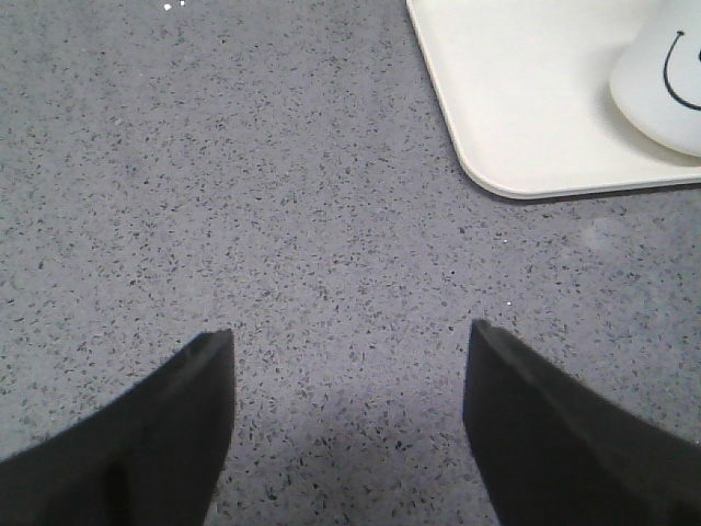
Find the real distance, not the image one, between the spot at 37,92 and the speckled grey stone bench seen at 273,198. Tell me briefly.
0.172 metres or so.
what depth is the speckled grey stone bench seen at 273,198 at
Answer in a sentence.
It's about 0.303 metres away.
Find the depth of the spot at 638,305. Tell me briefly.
0.275 metres from the camera.
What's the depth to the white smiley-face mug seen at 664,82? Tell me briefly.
Estimated at 0.303 metres.
